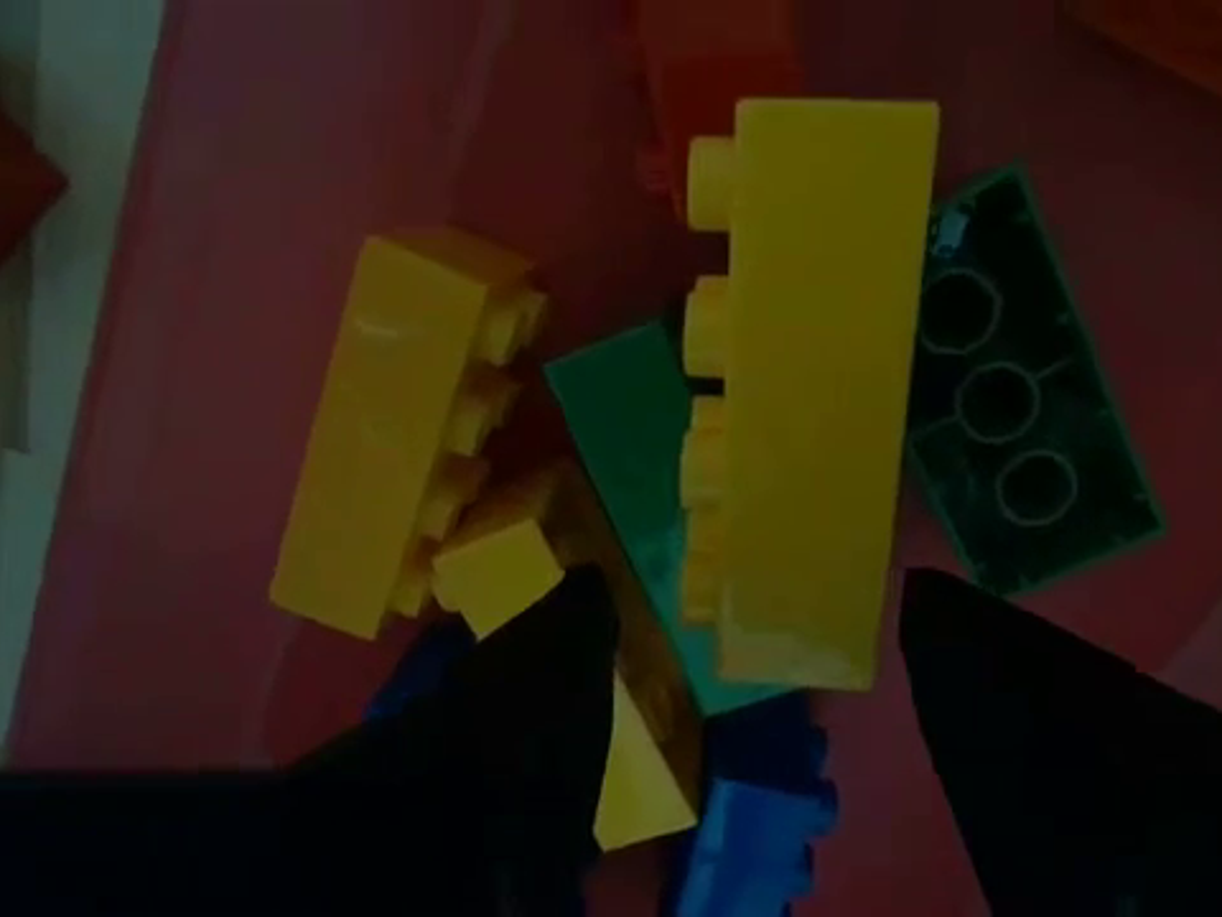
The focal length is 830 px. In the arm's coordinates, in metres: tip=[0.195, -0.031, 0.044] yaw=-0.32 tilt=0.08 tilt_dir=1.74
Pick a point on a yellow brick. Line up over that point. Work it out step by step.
Yellow brick: pixel (808, 187)
Where the gripper would land: (769, 609)
Gap right in the image ~ 0.003 m
Gap up in the image ~ 0.052 m
Image right, in the arm's axes = (cos(yaw), sin(yaw)) = (cos(-0.32), sin(-0.32)) = (0.949, -0.315)
Image up, in the arm's axes = (-sin(yaw), cos(yaw)) = (0.315, 0.949)
Move = gap right * image right + gap up * image up = 0.003 * (0.949, -0.315) + 0.052 * (0.315, 0.949) = (0.019, 0.048) m
Target = tip + move = (0.195, -0.031) + (0.019, 0.048) = (0.214, 0.017) m
Distance to move = sqrt(0.019**2 + 0.048**2) = 0.052 m
Lined up already (within 0.02 m)? 0.052 >= 0.02, so no
